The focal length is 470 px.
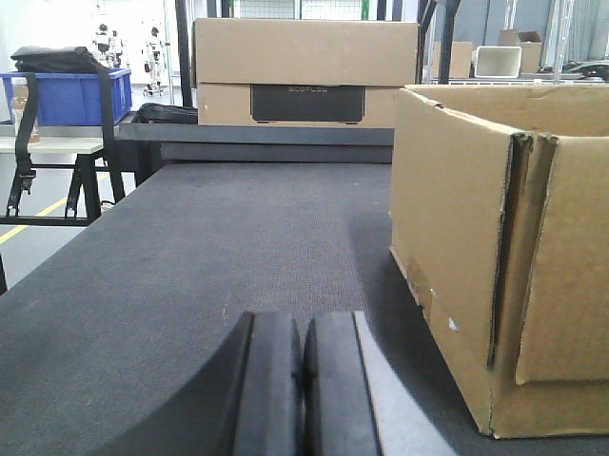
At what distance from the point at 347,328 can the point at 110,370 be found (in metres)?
0.325

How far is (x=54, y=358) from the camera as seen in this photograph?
378mm

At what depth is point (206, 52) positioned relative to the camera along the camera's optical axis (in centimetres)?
98.2

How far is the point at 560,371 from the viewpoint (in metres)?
0.271

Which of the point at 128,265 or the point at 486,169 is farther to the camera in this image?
the point at 128,265

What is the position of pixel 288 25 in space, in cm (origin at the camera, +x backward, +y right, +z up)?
(-97.1, -1.2, 37.4)

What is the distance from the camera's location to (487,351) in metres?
0.283

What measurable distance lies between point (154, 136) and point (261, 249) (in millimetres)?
550

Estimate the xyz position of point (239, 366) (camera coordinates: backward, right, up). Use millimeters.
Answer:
(-81, -10, -27)

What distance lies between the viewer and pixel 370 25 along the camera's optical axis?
3.203 feet

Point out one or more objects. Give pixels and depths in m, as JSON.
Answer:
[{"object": "black label", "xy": [307, 104], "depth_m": 1.019}, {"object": "blue bin", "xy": [67, 95], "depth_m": 1.499}, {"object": "carton", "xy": [495, 247], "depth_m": 0.264}, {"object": "belt", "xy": [218, 247], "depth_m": 0.593}]

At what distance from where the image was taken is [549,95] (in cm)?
53.7

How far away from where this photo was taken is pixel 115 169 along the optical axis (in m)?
1.474

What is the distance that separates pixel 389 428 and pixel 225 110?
3.265ft

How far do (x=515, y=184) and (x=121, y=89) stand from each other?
1.648 metres

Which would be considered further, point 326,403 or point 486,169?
point 486,169

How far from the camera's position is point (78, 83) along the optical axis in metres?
1.498

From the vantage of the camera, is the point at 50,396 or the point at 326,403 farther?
the point at 50,396
